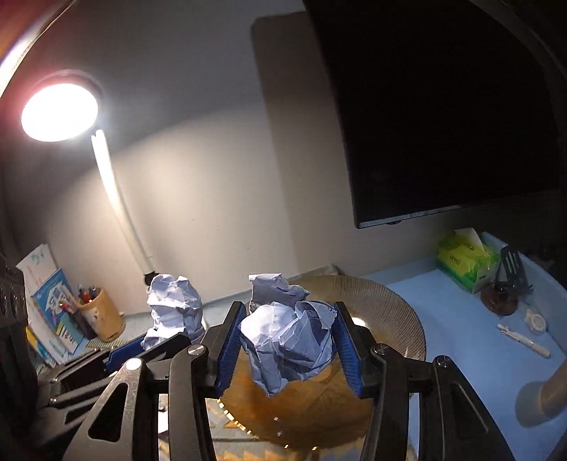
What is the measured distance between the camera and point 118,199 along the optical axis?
0.267m

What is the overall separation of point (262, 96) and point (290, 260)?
293 millimetres

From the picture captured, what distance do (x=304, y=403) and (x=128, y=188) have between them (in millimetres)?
460

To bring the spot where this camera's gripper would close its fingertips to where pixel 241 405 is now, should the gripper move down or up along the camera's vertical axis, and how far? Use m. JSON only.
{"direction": "down", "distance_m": 0.148}

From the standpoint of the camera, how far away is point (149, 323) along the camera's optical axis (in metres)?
0.438

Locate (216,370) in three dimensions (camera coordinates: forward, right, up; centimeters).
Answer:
(7.0, -2.6, -4.4)

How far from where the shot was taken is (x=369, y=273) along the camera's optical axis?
1.408ft

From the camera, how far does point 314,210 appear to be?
36.7 centimetres

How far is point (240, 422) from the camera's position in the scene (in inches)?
7.02

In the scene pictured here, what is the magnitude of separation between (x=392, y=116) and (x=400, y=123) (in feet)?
0.048

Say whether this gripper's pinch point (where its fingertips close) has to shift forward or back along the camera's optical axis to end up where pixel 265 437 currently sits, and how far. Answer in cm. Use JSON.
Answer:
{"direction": "forward", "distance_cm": 3.8}

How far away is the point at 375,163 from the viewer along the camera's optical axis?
232mm

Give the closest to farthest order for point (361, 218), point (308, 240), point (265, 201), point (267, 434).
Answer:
point (267, 434) < point (361, 218) < point (265, 201) < point (308, 240)

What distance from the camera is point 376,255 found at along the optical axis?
16.14 inches

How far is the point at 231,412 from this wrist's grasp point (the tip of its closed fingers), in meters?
0.166

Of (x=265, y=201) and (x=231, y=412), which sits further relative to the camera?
(x=265, y=201)

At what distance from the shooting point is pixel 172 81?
0.250 metres

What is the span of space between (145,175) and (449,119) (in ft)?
1.639

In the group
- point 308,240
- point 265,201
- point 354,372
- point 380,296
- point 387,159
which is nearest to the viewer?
point 354,372

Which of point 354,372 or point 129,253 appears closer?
point 354,372

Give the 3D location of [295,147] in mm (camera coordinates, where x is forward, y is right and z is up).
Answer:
(319, 15, 165)

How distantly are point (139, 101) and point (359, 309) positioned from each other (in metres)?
0.522

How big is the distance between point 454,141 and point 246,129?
31.5 cm

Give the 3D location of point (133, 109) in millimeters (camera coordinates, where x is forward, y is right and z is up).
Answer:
(262, -277, 260)

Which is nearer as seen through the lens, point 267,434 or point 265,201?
point 267,434

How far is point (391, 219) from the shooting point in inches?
10.42

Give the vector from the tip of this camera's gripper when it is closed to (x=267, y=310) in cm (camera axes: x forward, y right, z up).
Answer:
(-2.4, -1.0, 0.7)
